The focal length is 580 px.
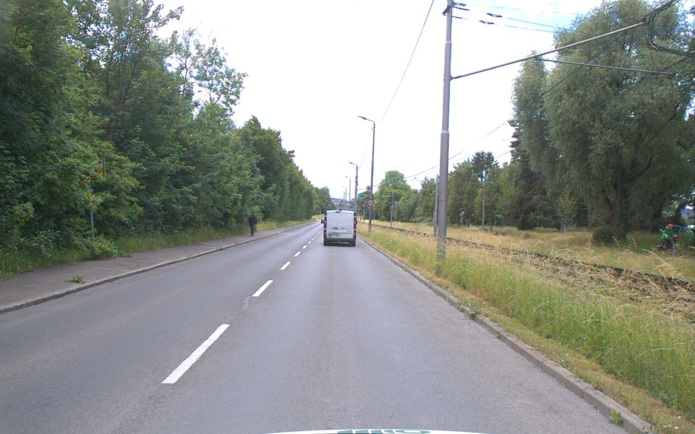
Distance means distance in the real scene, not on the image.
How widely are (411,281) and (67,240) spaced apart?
944cm

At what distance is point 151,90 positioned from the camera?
23.5 m

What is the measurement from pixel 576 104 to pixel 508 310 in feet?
112

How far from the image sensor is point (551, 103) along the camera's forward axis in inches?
1629

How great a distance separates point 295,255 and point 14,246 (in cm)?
1108

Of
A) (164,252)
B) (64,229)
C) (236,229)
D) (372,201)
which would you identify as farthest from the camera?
(372,201)

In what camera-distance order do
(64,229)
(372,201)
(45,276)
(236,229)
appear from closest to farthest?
(45,276) → (64,229) → (236,229) → (372,201)

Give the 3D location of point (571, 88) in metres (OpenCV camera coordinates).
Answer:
(15.37, -8.41, 41.10)

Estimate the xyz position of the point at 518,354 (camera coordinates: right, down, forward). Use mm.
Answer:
(1863, 1510, 6568)

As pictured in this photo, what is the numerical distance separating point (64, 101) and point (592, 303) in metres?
17.6

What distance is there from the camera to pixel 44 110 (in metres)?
15.3

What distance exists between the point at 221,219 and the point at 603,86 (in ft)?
104

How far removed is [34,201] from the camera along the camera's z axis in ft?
46.7

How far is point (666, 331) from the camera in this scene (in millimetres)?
4970

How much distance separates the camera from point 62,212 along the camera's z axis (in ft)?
50.9

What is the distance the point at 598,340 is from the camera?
632cm

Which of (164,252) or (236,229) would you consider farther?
(236,229)

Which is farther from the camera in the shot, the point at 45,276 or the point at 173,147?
the point at 173,147

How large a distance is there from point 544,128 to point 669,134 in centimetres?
1063

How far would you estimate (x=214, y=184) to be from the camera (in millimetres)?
34580

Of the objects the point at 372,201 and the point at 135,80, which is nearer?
the point at 135,80

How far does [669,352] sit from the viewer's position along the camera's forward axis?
490 centimetres

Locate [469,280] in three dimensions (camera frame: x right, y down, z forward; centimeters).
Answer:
(243, 133, 1219)
